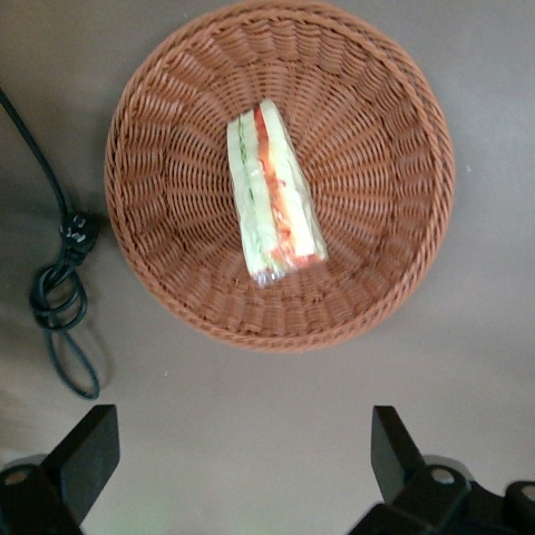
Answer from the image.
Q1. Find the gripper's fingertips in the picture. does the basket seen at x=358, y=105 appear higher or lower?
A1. higher

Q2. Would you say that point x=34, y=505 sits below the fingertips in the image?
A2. yes

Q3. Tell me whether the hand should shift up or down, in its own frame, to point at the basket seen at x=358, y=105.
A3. up

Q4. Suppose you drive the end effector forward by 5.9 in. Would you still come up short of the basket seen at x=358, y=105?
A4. yes

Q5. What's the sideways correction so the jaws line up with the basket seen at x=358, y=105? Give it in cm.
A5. right: 8.0 cm

